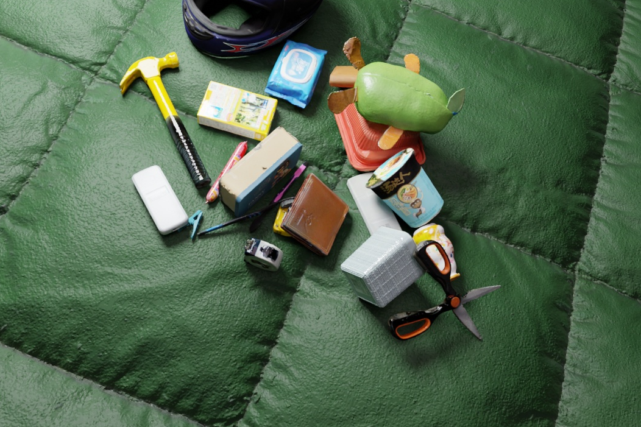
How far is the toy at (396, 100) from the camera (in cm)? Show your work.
Edge pixels: (344, 43), (451, 118)
True size ≈ 24.4 cm
Size in pixels = √((451 − 344)² + (118 − 43)²) = 131 px
Focal length ≈ 560 px
Depth = focal length × true size / size in pixels = 560 × 24.4 / 131 = 104.3 cm
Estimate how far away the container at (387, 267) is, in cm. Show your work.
Edge pixels: (354, 292), (414, 242)
True size ≈ 13.6 cm
Size in pixels = √((414 − 354)² + (292 − 242)²) = 78 px
Depth = focal length × true size / size in pixels = 560 × 13.6 / 78 = 97.6 cm
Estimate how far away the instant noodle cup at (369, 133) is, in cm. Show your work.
Edge pixels: (341, 137), (420, 137)
True size ≈ 15.8 cm
Size in pixels = 420 − 341 = 79 px
Depth = focal length × true size / size in pixels = 560 × 15.8 / 79 = 112.0 cm
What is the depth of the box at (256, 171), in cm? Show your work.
Edge pixels: (224, 204), (295, 137)
True size ≈ 17.8 cm
Size in pixels = √((295 − 224)² + (204 − 137)²) = 98 px
Depth = focal length × true size / size in pixels = 560 × 17.8 / 98 = 101.7 cm
